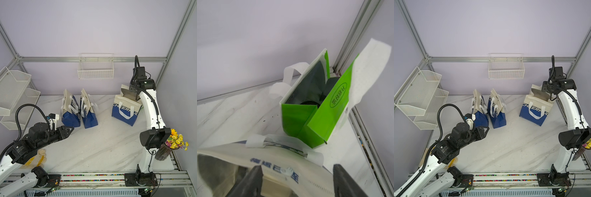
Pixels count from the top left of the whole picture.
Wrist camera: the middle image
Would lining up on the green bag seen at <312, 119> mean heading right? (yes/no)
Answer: Yes
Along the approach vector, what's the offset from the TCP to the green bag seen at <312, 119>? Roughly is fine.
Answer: 0.06 metres
